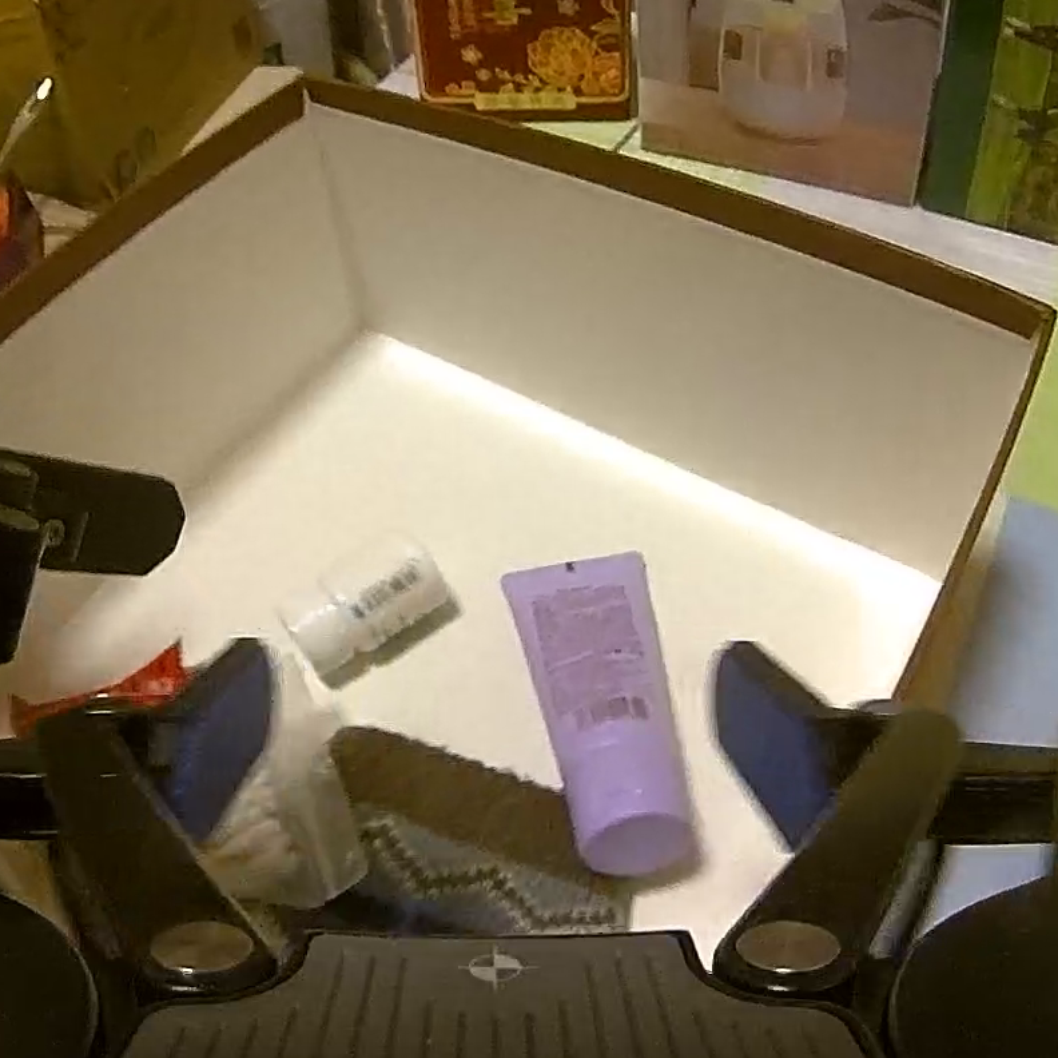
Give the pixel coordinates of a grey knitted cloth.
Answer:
(482, 844)
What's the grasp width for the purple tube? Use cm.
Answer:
3.3
